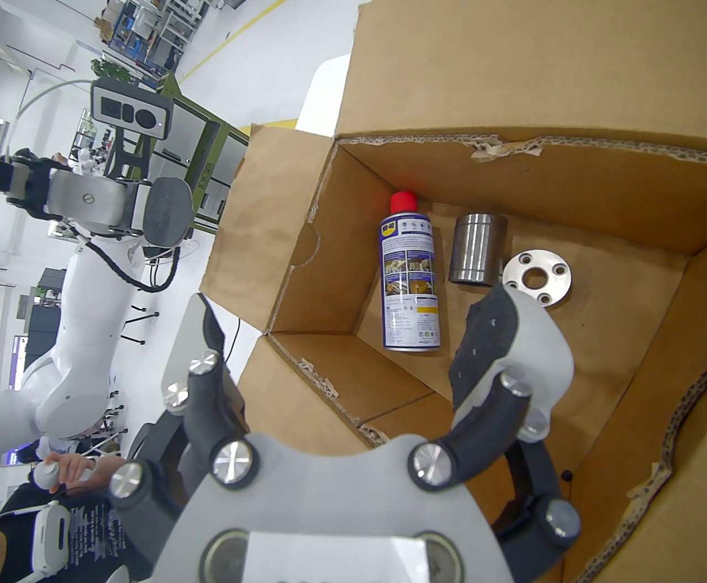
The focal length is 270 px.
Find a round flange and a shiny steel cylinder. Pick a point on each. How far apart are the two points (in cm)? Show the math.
Round flange: pixel (558, 274), depth ~ 23.7 cm
Shiny steel cylinder: pixel (479, 233), depth ~ 26.3 cm
Gap in the image plane ~ 7.7 cm
Depth gap = 26.3 - 23.7 = 2.6 cm
Total distance = sqrt(gap in the image plane**2 + depth gap**2) = sqrt(7.7**2 + 2.6**2) = 8.1 cm
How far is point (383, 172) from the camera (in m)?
0.30
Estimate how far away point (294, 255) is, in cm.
30.1
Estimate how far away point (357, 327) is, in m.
0.41
